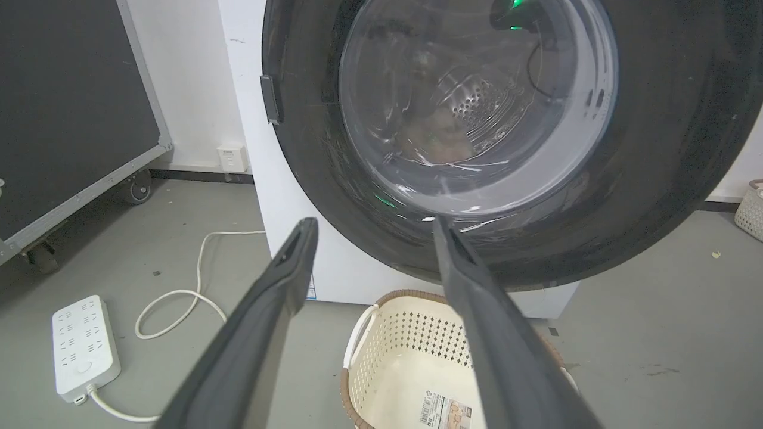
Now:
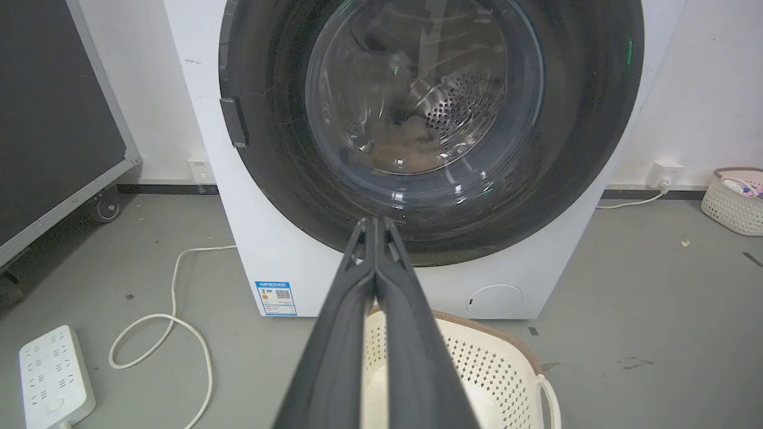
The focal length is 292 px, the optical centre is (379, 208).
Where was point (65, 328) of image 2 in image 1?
[96, 297]
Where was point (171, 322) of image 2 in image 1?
[196, 298]
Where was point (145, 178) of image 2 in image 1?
[176, 164]
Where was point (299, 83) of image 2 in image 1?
[335, 65]
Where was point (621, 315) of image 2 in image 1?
[646, 322]
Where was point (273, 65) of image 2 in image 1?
[313, 46]
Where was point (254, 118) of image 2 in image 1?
[291, 96]
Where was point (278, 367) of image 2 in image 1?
[296, 348]
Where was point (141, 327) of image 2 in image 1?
[167, 301]
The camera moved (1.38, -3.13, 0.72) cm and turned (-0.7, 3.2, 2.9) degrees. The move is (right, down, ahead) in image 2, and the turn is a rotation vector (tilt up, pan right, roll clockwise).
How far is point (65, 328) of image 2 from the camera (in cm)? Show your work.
In image 1: (96, 297)
Lens distortion: too large to triangulate
Depth ≈ 61.3 cm
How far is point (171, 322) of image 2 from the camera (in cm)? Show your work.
In image 1: (196, 298)
Lens distortion: small
With the camera's turn undone = (196, 298) rotated by (0.7, -3.2, -2.9) degrees = (178, 307)
Parallax in y = 307 − 322 = -15 px
Pixels from centre = 307 − 208 = 99 px
Depth = (focal length × move down − pixels from centre × move ahead) / parallax = (292 × (-3.13) − 99 × 0.72) / (-15) = (-913.96 − 71.28) / (-15) = -985.24 / (-15) = 65.7 cm
